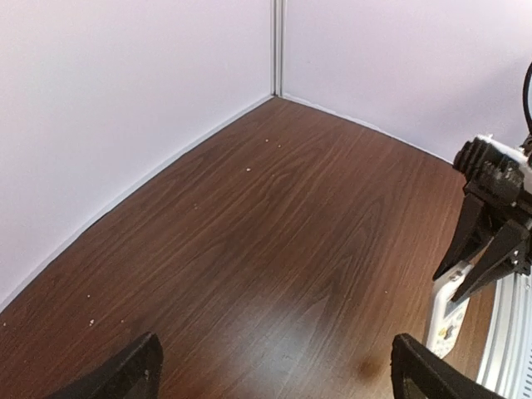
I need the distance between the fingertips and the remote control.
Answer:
173 millimetres
